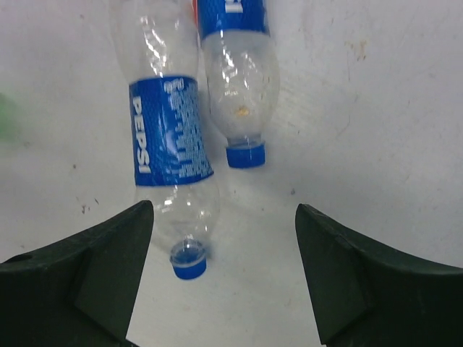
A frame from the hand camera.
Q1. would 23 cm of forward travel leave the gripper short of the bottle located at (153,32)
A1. no

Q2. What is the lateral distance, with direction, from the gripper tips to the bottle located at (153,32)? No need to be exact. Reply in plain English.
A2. Laterally, the bottle located at (153,32) lies away from the gripper tips by 5 cm left.

